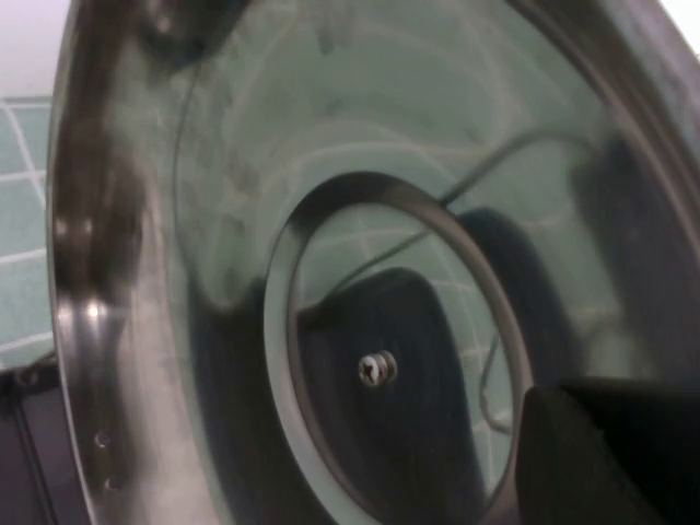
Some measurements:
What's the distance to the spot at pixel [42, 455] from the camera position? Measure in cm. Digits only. 29.2
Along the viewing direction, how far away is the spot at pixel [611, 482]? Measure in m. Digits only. 0.081
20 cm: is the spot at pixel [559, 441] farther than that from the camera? no
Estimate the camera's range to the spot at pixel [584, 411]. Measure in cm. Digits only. 10.1
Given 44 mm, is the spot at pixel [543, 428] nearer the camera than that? no
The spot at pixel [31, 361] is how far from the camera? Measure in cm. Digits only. 30.9
